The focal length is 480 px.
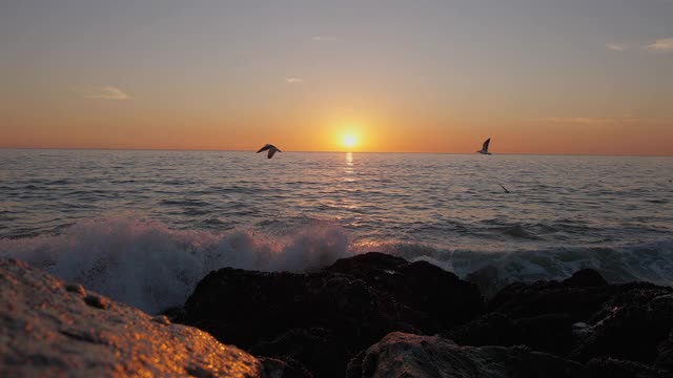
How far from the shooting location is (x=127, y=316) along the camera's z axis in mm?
2143

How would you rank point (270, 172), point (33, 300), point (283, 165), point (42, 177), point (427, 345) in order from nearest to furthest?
point (33, 300) < point (427, 345) < point (42, 177) < point (270, 172) < point (283, 165)

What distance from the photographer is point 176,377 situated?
181 cm

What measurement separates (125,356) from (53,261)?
999 cm

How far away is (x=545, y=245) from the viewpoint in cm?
1402

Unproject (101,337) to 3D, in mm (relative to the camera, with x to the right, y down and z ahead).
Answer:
(-868, 549, 1780)

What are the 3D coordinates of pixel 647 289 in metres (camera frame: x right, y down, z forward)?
(3.97, 1.28, 6.16)

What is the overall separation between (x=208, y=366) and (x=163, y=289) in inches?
301

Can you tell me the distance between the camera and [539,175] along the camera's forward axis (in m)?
46.3

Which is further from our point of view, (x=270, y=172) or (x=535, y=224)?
(x=270, y=172)

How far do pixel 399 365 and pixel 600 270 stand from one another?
34.5 feet

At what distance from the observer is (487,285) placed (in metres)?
10.9

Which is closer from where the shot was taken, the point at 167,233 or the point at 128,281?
the point at 128,281

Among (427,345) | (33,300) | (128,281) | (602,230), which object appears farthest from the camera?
(602,230)

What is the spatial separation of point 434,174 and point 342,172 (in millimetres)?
10596

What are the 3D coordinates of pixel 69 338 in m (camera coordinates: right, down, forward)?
(-0.92, 0.52, 1.67)

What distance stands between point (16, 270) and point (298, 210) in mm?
18115

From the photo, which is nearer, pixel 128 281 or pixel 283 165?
pixel 128 281

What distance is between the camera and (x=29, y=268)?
2.07 metres

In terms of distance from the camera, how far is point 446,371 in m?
3.05

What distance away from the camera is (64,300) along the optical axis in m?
1.96

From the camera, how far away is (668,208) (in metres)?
21.7

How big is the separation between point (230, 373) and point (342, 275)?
13.9 feet
